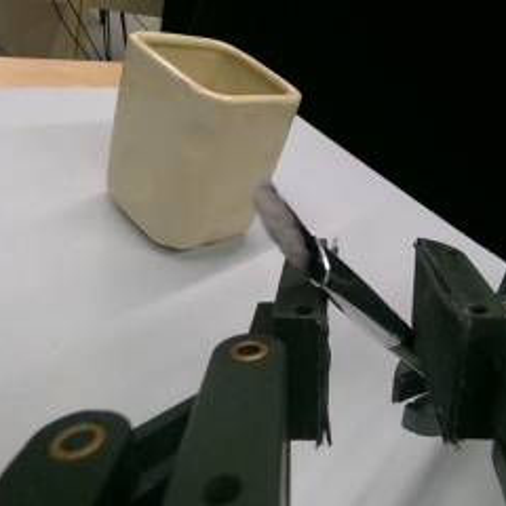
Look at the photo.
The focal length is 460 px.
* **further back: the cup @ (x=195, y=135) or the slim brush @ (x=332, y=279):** the cup
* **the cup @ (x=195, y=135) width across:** 9.5 centimetres
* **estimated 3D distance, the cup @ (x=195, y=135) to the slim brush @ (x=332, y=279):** 17.0 centimetres
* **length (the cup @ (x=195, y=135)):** 13.4 centimetres
